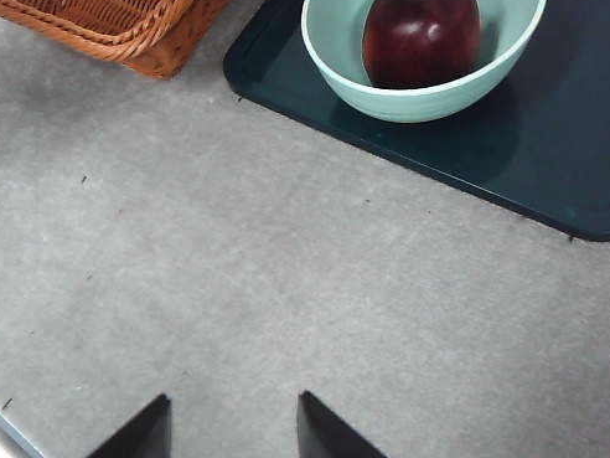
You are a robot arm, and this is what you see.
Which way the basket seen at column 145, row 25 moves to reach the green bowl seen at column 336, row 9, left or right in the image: right.
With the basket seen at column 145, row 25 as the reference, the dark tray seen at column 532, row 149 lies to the right in the picture.
